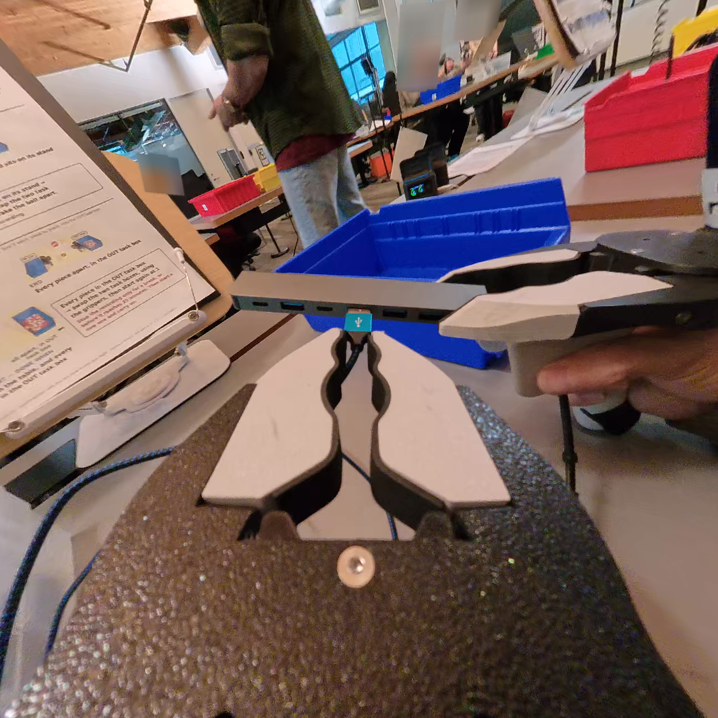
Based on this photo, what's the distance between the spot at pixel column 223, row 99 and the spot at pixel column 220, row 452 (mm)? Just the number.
1371
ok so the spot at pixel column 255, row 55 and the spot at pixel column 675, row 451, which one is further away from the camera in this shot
spot at pixel column 255, row 55
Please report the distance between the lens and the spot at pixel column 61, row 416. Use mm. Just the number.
314
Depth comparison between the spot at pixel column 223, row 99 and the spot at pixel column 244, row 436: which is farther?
spot at pixel column 223, row 99
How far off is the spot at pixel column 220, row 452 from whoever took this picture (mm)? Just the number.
72
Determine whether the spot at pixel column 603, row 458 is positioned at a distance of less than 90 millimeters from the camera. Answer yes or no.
no
